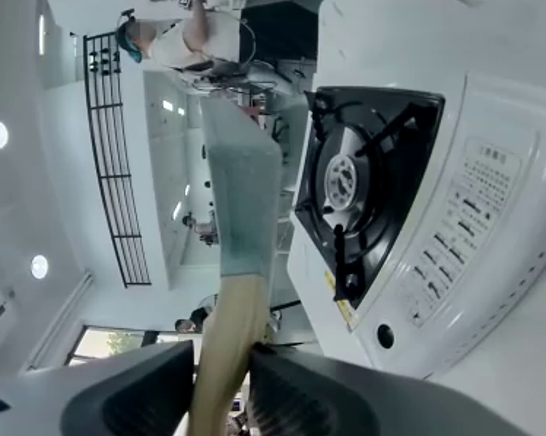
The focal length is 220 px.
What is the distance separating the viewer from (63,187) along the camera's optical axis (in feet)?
11.381

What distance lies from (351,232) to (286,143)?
295.5 centimetres

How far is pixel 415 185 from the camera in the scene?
163 millimetres

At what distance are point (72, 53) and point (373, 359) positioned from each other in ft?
19.213

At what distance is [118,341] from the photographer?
12.447 ft

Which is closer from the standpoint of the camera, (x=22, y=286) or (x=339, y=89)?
(x=339, y=89)

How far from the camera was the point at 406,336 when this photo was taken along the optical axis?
15.8cm

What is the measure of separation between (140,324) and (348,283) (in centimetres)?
556.0

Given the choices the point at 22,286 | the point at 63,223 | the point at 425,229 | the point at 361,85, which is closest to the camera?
the point at 425,229

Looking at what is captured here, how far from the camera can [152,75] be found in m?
3.420

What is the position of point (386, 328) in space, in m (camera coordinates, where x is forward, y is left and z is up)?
(0.181, -0.105, -0.096)

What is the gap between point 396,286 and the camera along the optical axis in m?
0.176

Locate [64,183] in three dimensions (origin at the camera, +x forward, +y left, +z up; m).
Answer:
(3.444, 4.468, 0.864)

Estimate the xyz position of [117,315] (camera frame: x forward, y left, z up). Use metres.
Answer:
(4.145, 3.676, -2.405)

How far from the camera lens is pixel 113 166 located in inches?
145.86

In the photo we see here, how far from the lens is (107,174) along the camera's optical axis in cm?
371.9

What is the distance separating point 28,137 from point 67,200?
165.7 centimetres

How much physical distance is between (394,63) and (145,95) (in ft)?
14.609

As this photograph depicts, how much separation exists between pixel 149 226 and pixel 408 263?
5106 mm

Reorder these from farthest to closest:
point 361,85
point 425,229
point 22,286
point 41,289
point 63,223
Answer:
point 63,223 → point 41,289 → point 22,286 → point 361,85 → point 425,229

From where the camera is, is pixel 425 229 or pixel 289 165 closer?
pixel 425 229

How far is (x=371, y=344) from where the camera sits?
0.194 m
